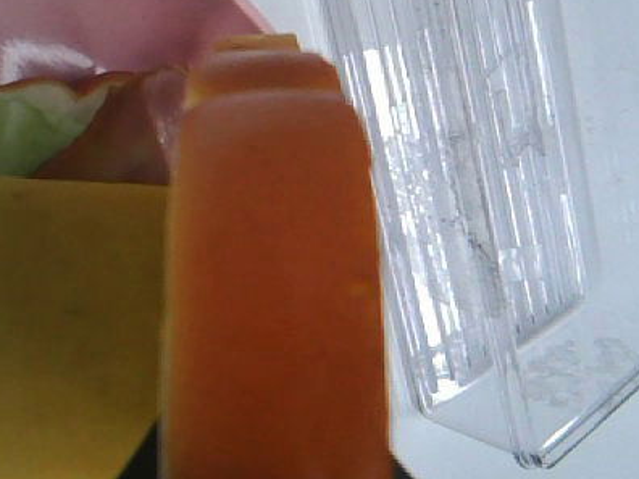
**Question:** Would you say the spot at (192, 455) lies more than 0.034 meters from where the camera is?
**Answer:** Yes

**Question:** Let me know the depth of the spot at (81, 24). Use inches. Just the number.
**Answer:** 7.8

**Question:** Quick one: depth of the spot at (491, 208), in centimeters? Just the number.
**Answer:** 32.9

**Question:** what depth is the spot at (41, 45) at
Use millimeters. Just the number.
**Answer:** 192

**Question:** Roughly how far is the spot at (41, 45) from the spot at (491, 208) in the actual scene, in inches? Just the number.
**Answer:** 7.7

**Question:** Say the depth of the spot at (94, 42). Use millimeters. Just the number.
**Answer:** 201

